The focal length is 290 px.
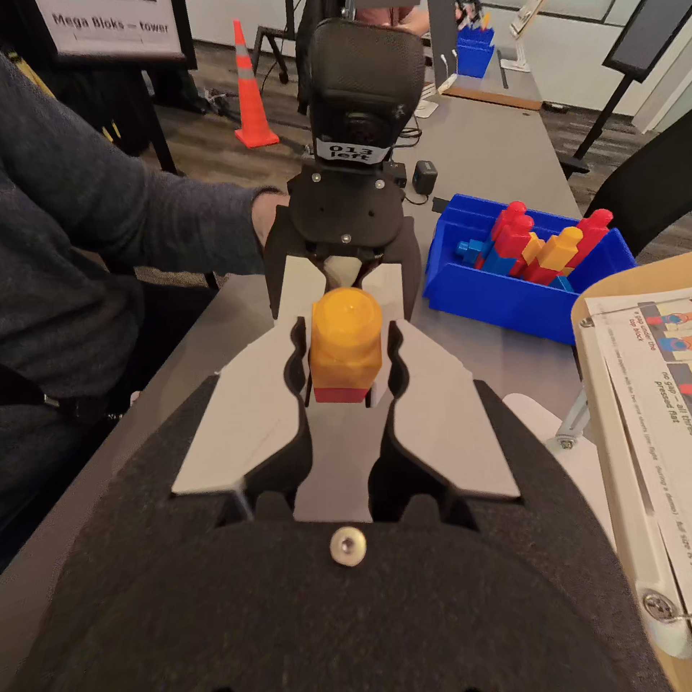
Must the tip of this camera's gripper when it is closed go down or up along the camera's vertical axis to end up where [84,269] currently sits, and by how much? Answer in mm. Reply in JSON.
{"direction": "up", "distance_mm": 80}

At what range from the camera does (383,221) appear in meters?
0.183

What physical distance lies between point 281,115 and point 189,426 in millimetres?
3725

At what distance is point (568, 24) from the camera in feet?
10.723

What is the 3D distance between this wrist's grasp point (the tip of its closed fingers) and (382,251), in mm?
74

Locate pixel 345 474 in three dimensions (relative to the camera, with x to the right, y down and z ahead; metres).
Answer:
(-0.001, 0.145, 0.326)

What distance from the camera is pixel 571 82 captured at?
361.0 centimetres

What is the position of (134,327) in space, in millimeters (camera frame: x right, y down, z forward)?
(-301, -27, 414)

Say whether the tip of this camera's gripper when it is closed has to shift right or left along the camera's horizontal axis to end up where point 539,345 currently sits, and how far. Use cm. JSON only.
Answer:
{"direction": "right", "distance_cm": 30.9}

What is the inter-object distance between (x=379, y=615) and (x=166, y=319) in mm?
523

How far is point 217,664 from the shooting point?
0.038 meters

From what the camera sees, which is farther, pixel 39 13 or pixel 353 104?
pixel 39 13

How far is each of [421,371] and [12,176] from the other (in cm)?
38.9

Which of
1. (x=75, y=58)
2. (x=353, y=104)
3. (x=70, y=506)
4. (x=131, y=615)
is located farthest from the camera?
(x=75, y=58)

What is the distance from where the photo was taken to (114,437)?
0.328 m

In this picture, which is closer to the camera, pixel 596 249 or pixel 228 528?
pixel 228 528

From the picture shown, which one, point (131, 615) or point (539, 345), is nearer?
point (131, 615)

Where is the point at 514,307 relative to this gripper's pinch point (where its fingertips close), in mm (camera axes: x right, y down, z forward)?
(252, -47, 294)

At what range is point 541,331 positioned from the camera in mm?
462

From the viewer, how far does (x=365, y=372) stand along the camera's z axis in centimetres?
13.3

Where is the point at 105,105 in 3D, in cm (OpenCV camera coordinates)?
(-105.6, -105.3, 127.3)

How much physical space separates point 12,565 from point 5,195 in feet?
1.041

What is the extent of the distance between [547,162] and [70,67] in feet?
4.267

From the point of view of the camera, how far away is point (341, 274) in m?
0.205

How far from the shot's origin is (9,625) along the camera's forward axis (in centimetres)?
23.6

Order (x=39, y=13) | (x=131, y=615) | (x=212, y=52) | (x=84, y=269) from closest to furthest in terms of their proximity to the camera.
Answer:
(x=131, y=615)
(x=84, y=269)
(x=39, y=13)
(x=212, y=52)

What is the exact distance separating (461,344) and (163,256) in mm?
435
